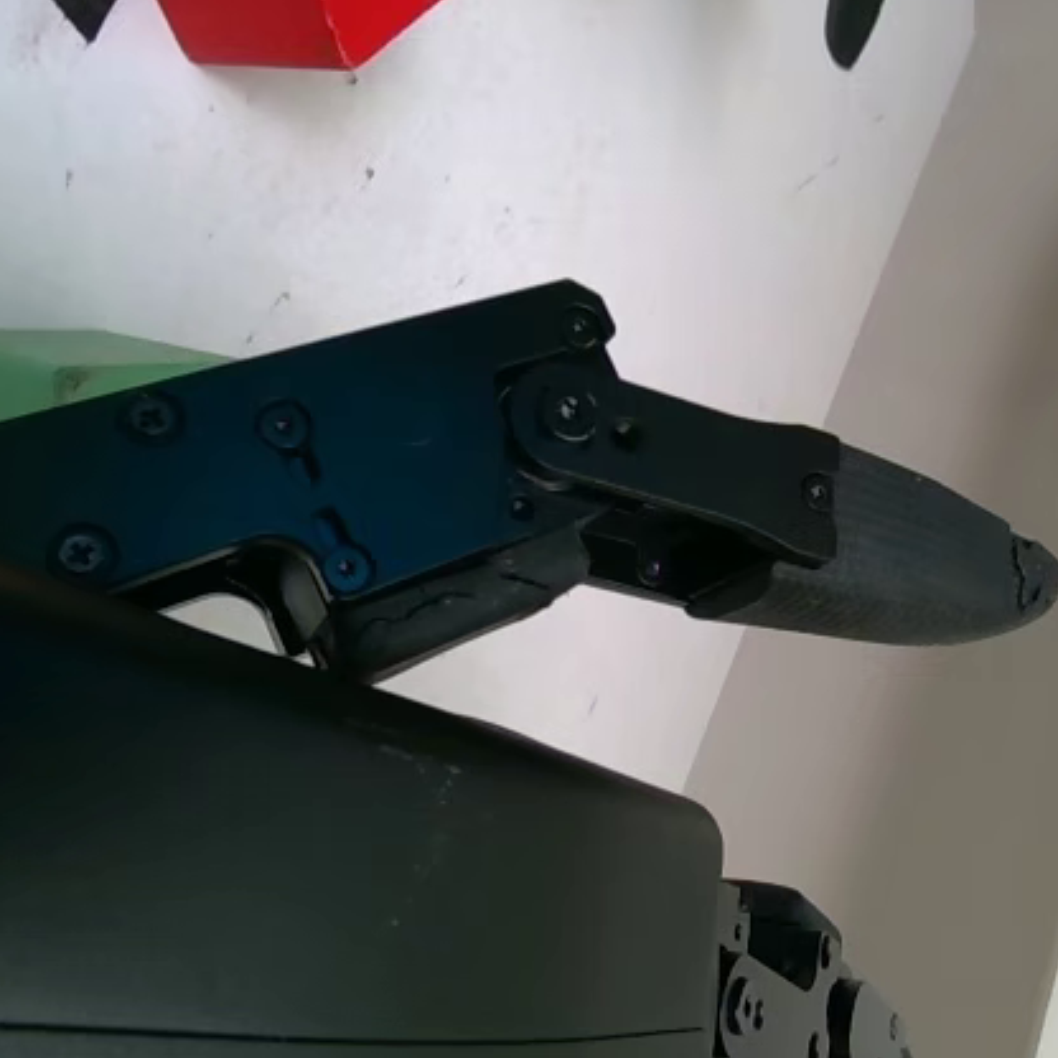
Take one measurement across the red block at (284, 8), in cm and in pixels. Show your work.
Physical size ≈ 5.9 cm
Edges: (164, 8), (428, 8)
Apparent size = 428 - 164 = 264 px
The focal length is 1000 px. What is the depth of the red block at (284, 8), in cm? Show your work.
Distance from the camera = focal length × physical size / apparent size = 1000 × 5.9 / 264 = 22.3 cm
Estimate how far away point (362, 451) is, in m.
0.082
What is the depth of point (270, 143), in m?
0.257
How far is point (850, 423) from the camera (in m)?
0.788
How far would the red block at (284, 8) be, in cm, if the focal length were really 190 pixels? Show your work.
Distance from the camera = focal length × physical size / apparent size = 190 × 5.9 / 264 = 4.2 cm
